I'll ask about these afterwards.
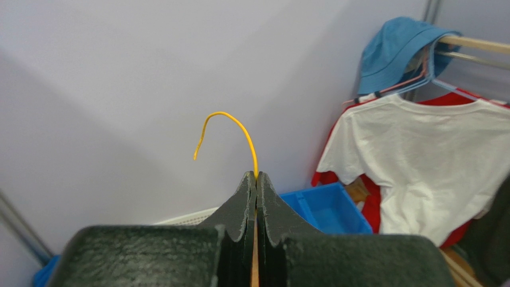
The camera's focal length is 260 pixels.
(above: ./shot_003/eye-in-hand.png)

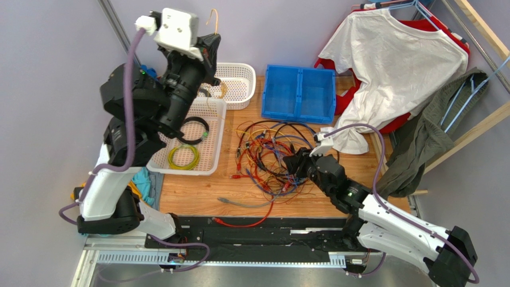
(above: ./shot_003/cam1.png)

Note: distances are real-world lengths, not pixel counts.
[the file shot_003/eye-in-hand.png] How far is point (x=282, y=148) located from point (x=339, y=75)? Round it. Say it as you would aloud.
eleven inches
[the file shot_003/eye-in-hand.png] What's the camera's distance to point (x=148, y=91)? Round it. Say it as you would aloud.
twenty-four inches
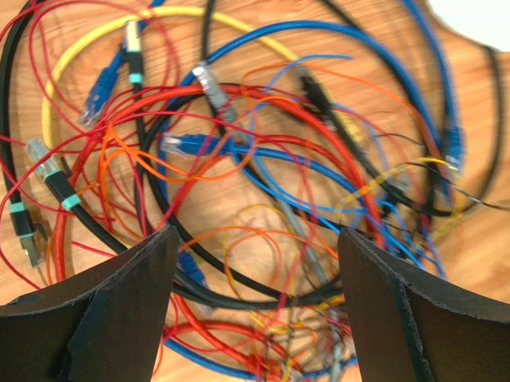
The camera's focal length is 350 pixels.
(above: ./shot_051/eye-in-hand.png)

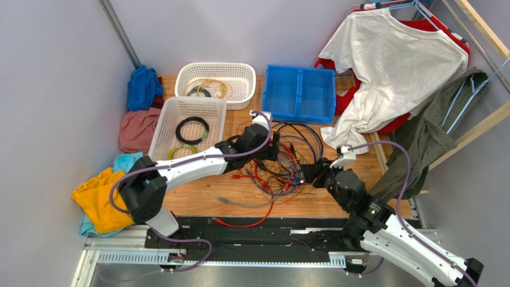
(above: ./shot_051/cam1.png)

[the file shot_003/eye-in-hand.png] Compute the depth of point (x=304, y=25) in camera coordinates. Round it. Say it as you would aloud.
twenty-six inches
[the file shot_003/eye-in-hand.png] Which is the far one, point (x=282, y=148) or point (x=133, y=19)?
point (x=282, y=148)
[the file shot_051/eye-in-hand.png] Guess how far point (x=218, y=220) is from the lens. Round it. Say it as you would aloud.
ten inches
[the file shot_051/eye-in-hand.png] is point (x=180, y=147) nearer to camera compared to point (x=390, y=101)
yes
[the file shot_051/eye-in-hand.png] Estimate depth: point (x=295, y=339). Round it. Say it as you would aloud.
eleven inches
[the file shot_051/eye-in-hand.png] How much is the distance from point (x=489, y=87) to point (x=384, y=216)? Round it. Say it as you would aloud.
seven inches
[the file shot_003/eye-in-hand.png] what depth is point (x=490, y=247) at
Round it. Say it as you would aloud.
twenty-six inches
